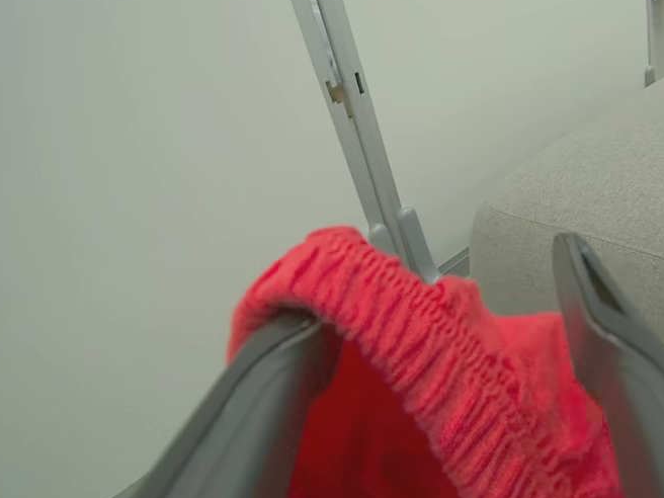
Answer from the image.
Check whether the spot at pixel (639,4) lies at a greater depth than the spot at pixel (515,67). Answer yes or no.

yes

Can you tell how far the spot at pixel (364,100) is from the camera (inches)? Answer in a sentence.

It's roughly 32.5 inches from the lens.

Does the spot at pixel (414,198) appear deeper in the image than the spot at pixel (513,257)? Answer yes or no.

yes

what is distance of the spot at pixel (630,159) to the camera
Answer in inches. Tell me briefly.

Estimated at 21.3 inches.

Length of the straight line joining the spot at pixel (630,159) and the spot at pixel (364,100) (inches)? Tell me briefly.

About 17.3 inches, straight-line.

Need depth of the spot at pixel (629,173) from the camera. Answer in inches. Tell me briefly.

Looks like 20.4 inches.

